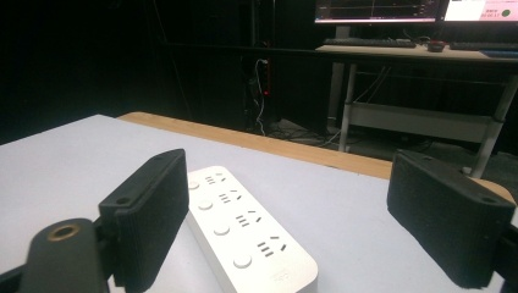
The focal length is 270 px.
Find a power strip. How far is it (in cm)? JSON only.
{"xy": [259, 261], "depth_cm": 21.9}
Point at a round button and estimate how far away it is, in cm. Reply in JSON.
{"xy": [243, 259], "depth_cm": 21.9}
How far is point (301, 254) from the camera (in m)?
0.224
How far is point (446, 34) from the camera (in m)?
1.433
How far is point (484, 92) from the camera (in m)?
1.634
